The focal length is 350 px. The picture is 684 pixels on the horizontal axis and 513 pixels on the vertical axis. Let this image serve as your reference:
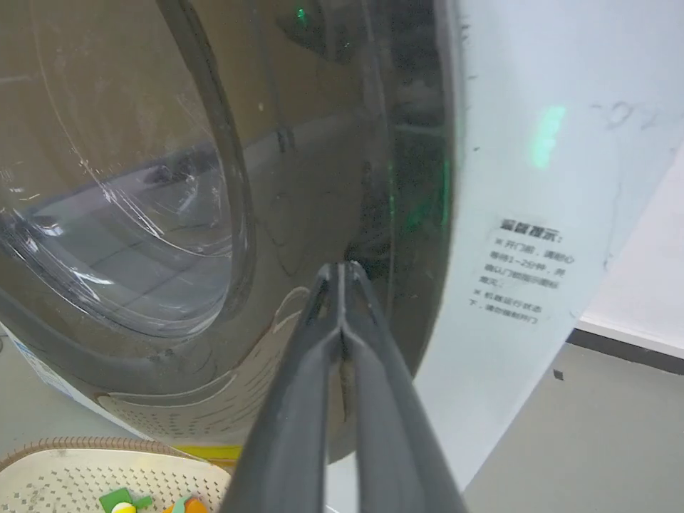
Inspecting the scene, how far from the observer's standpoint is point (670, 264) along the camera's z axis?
60.7 cm

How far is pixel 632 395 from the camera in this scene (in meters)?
0.677

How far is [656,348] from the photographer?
690 mm

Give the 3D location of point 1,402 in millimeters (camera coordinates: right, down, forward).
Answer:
(-565, 242, 543)

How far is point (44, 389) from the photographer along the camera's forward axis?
57.0 centimetres

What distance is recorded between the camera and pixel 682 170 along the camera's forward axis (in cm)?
53.0

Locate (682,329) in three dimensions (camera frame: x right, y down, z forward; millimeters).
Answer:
(654, 141, 658)

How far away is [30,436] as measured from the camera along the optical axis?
506 millimetres

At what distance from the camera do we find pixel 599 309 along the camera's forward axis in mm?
692

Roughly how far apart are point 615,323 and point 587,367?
107 millimetres

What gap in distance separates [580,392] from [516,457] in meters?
0.221

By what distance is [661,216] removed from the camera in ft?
1.880

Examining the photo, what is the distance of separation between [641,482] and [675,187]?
1.554ft

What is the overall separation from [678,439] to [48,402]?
3.578 ft

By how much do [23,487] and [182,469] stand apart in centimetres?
18.2

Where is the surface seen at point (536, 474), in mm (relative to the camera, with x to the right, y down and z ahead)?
(303, 341, 542)

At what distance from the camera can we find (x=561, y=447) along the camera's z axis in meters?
0.581
